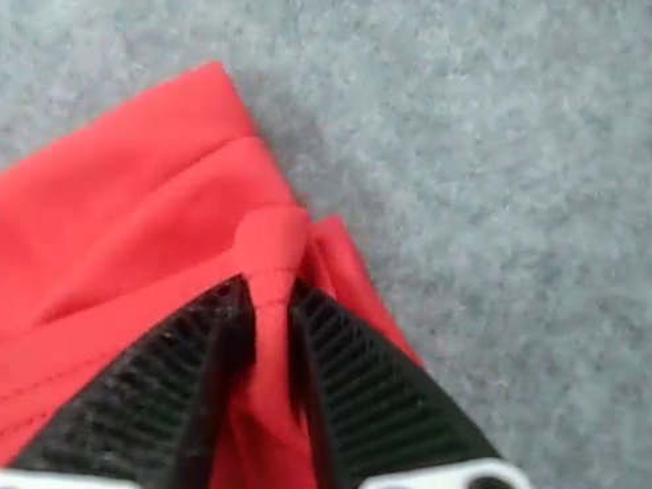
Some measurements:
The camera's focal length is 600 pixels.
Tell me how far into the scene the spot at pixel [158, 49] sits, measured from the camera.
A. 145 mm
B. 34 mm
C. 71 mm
A
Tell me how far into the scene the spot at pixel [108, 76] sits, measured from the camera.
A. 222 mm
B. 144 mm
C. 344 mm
B
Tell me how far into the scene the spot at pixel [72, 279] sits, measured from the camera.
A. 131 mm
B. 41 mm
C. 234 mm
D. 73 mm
A
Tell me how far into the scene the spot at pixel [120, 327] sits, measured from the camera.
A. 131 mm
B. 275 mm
A
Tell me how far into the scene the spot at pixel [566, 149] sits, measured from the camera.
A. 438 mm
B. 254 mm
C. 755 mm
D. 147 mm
D
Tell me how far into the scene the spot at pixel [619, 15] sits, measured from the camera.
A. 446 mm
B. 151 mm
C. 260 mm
B
